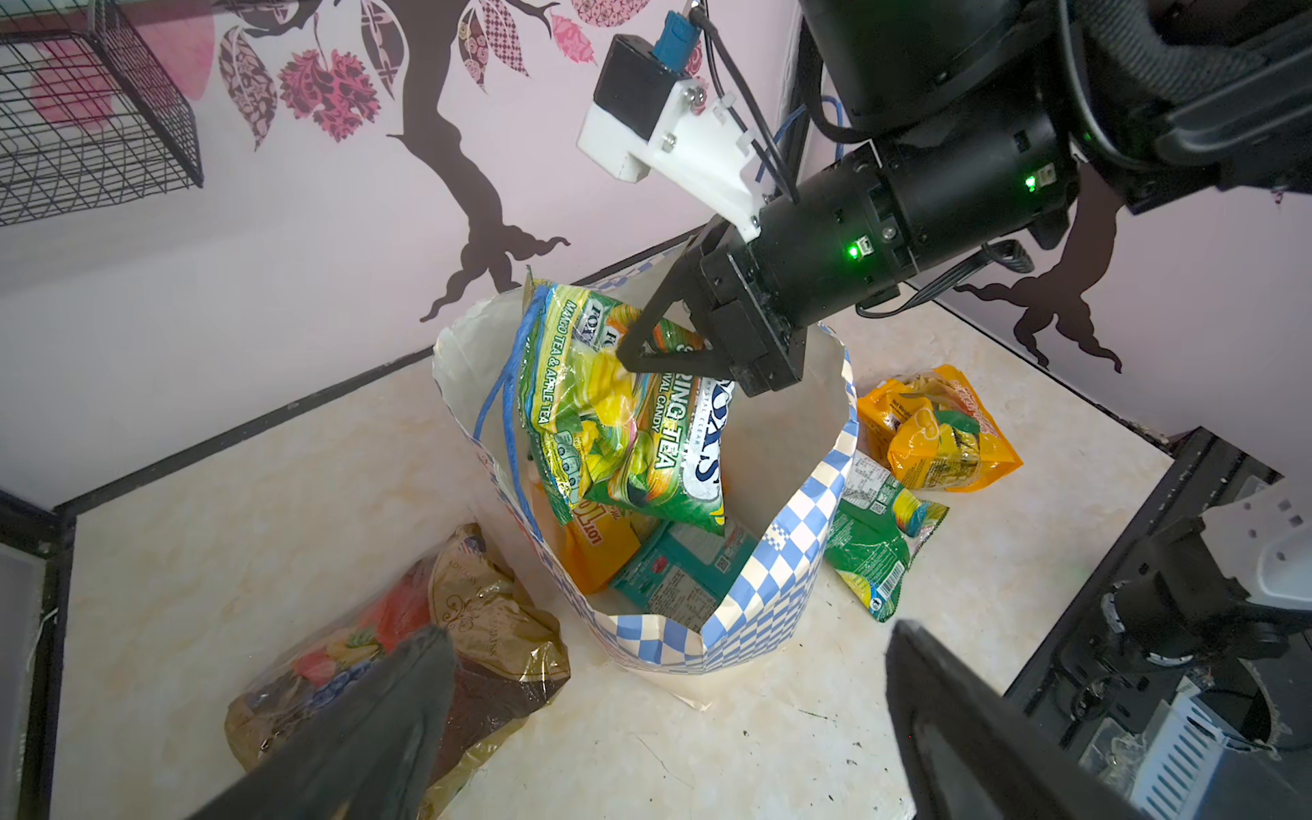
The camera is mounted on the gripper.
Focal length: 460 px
After a horizontal flip of the image, would the teal packet at [685, 568] sit on the right side of the yellow packet at [940, 445]?
yes

If the yellow packet at [940, 445] were shoved to the left across the picture, would it head toward the edge or the middle?
the middle

